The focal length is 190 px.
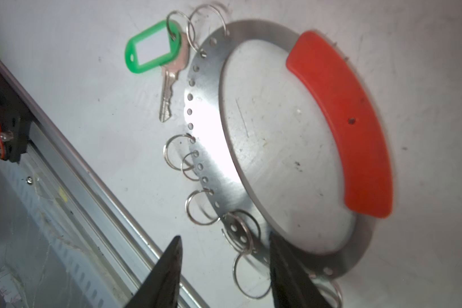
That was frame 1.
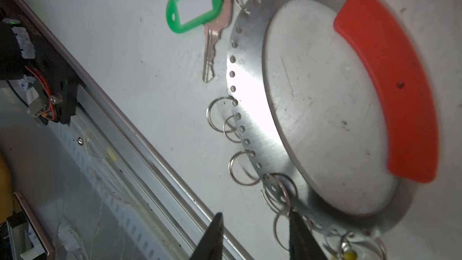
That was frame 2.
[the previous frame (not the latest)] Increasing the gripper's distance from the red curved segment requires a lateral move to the left.
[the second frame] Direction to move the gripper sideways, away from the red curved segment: left.
